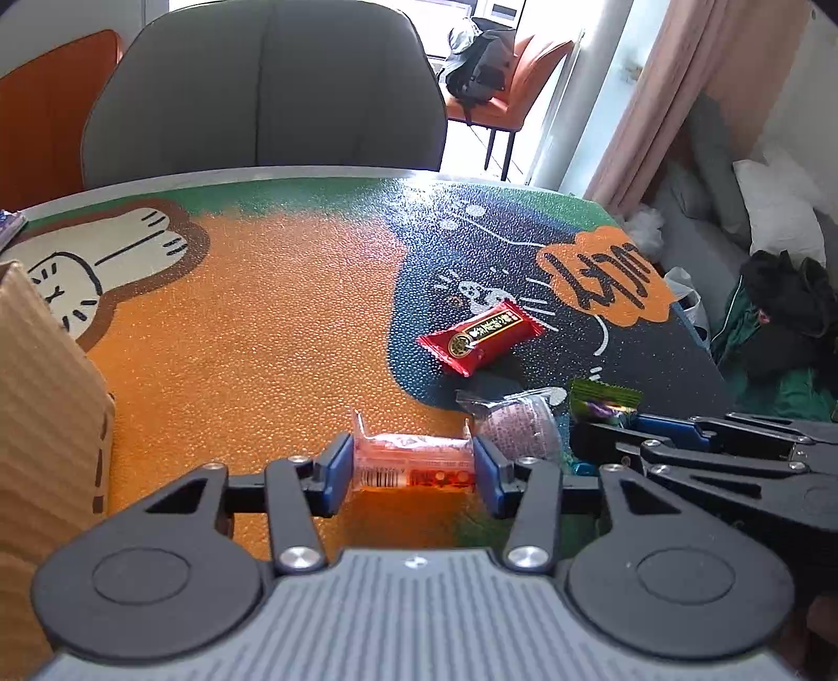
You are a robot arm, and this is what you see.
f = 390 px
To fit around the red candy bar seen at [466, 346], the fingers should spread 2.6 cm.
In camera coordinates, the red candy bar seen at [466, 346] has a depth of 19.9 cm.
